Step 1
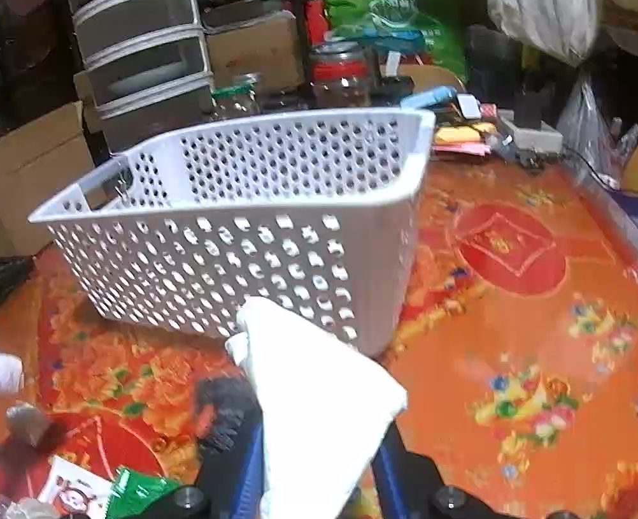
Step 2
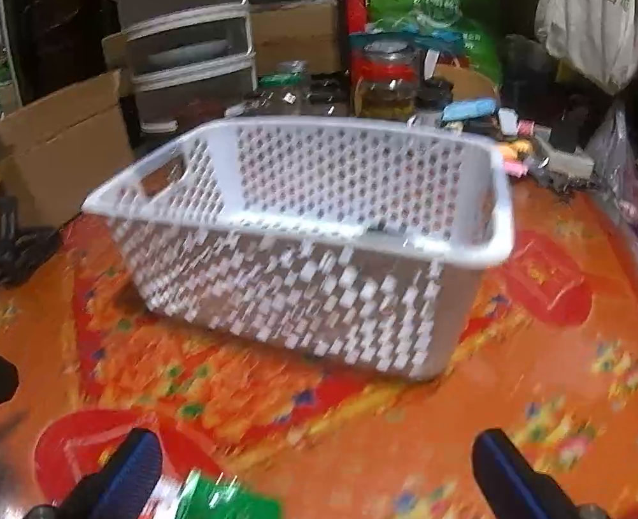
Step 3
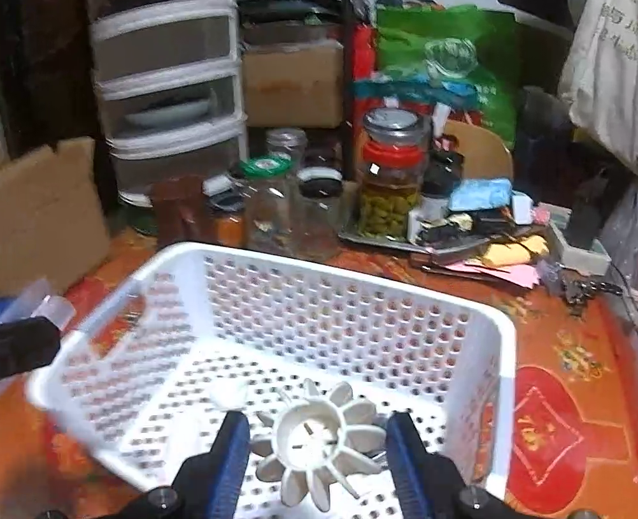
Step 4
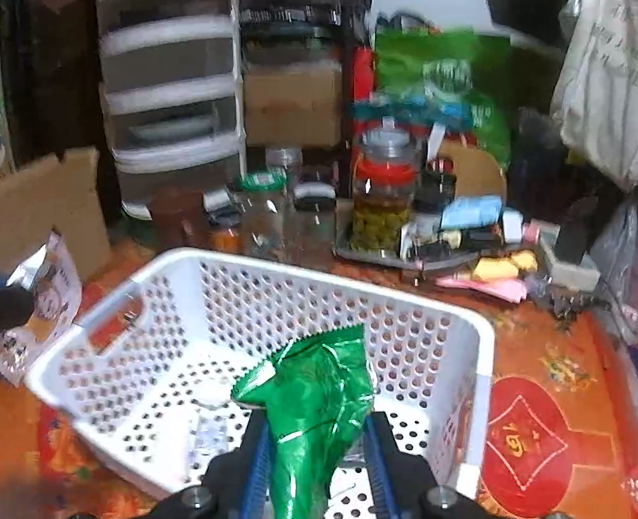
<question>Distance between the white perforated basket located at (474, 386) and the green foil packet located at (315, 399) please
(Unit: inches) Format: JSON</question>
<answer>{"value_in": 5.6}</answer>
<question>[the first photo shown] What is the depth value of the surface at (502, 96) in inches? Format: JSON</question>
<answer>{"value_in": 37.9}</answer>
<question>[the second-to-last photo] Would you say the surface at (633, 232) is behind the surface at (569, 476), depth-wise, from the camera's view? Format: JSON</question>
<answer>{"value": true}</answer>
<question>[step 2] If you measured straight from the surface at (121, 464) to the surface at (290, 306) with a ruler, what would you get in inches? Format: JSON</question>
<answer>{"value_in": 6.6}</answer>
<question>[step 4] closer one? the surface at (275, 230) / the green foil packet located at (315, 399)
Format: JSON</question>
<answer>{"value": "green foil packet located at (315, 399)"}</answer>
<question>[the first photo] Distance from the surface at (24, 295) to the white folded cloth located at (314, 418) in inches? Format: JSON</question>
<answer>{"value_in": 19.4}</answer>
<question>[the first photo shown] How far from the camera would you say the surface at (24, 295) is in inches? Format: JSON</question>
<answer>{"value_in": 16.0}</answer>
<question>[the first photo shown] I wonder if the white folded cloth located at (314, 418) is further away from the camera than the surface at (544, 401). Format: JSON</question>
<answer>{"value": false}</answer>
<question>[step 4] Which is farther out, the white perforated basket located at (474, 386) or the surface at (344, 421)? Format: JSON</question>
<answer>{"value": "white perforated basket located at (474, 386)"}</answer>
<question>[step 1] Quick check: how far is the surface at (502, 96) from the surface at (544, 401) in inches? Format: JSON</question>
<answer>{"value_in": 40.2}</answer>
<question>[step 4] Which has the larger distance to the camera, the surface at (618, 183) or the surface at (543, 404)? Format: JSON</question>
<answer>{"value": "surface at (618, 183)"}</answer>
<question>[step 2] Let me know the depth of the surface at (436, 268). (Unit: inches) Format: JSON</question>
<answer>{"value_in": 7.4}</answer>
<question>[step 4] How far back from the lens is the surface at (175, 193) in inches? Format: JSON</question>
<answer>{"value_in": 22.1}</answer>
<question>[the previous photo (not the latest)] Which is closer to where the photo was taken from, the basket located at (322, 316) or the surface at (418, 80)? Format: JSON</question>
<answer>{"value": "basket located at (322, 316)"}</answer>
